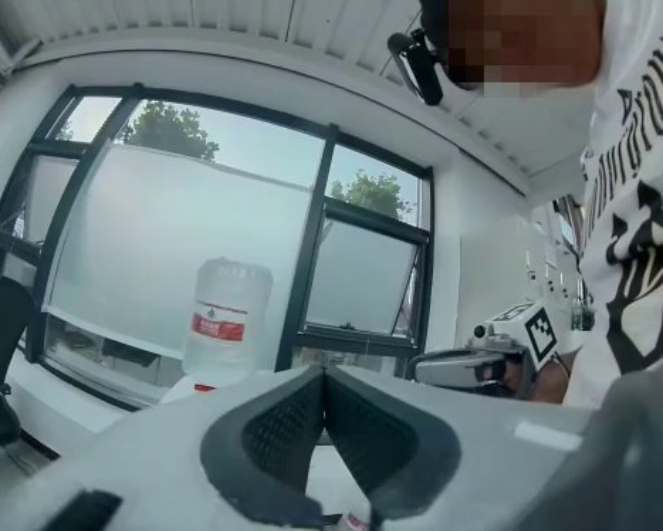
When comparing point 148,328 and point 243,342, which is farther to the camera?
point 148,328

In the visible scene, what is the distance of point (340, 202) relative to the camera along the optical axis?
137.8 centimetres

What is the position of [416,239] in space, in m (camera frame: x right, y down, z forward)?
(0.622, -0.190, 1.530)

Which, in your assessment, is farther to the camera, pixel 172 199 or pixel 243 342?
pixel 172 199

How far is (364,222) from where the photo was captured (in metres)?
1.420

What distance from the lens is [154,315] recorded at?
1002 millimetres

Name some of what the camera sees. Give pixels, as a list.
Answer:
- large water jug [226,317]

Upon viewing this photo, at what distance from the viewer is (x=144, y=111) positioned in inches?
44.40

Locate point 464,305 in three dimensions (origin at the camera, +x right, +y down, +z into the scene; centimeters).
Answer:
(82.6, 25.1, 122.8)

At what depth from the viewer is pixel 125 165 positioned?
1.035 metres

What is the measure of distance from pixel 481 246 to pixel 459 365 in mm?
1313

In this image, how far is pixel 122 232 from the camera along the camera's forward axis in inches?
39.26

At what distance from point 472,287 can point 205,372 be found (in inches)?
56.31

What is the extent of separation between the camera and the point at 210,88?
47.39 inches

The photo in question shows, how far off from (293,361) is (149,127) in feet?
6.420

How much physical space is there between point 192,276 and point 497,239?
5.921ft

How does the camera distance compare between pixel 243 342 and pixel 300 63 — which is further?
pixel 300 63

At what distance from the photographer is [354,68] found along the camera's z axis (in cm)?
116.0
